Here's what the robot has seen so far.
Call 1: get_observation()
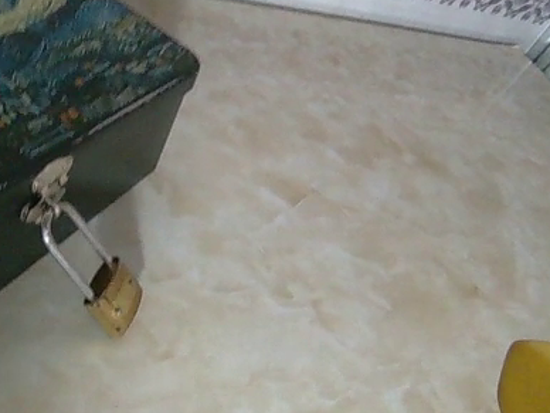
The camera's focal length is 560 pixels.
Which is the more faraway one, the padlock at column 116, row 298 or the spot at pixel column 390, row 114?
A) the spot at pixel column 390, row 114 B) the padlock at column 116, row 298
A) the spot at pixel column 390, row 114
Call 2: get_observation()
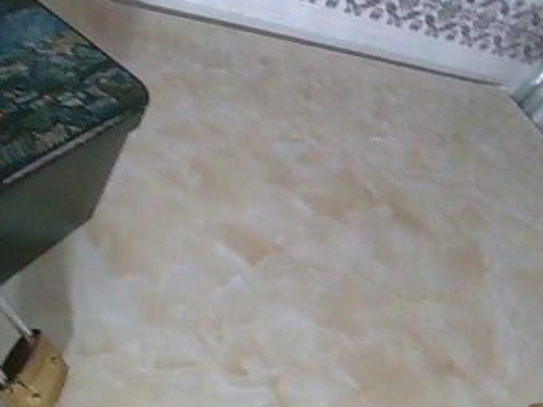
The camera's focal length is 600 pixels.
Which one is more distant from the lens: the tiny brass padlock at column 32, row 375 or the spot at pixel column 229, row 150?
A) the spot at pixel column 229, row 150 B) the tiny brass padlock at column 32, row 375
A) the spot at pixel column 229, row 150
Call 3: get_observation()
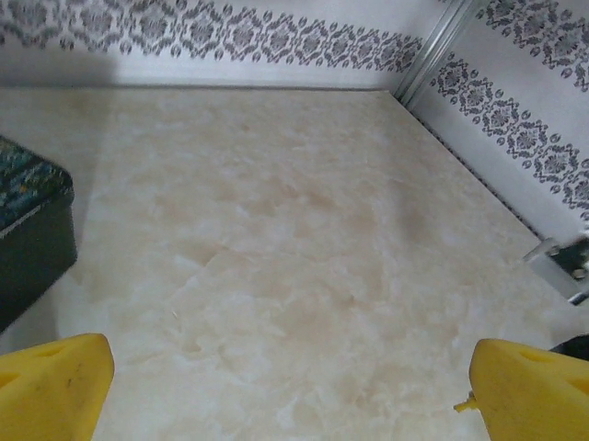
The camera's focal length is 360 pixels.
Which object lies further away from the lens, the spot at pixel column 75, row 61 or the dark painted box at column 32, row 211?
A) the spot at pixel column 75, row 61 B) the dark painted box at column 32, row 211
A) the spot at pixel column 75, row 61
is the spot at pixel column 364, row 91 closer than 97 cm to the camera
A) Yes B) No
A) Yes
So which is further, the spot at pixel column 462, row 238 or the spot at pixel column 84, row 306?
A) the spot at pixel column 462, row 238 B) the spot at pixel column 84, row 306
A) the spot at pixel column 462, row 238
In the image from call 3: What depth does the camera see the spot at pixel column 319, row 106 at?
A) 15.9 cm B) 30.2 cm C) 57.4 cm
C) 57.4 cm
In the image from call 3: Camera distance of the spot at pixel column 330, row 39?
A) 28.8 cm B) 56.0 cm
B) 56.0 cm
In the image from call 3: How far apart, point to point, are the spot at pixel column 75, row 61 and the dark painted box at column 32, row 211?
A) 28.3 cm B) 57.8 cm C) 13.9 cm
A) 28.3 cm
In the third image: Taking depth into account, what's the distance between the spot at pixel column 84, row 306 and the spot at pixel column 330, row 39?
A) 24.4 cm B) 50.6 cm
B) 50.6 cm
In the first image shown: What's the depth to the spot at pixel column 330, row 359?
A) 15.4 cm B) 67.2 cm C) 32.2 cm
C) 32.2 cm
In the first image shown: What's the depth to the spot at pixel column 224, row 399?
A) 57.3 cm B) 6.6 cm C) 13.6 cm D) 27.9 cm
D) 27.9 cm
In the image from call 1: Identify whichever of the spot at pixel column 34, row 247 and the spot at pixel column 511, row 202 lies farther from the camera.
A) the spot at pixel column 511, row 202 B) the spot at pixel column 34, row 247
A) the spot at pixel column 511, row 202
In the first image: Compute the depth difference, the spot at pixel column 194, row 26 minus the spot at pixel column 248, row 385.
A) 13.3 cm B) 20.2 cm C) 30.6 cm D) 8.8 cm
B) 20.2 cm
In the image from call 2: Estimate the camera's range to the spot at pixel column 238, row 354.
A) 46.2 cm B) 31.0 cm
B) 31.0 cm
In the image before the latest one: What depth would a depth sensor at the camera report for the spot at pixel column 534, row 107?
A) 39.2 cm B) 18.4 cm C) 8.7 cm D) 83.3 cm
D) 83.3 cm
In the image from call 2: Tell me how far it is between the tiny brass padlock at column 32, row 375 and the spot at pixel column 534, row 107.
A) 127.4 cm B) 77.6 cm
B) 77.6 cm
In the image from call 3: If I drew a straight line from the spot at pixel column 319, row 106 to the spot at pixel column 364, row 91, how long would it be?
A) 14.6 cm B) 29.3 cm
A) 14.6 cm
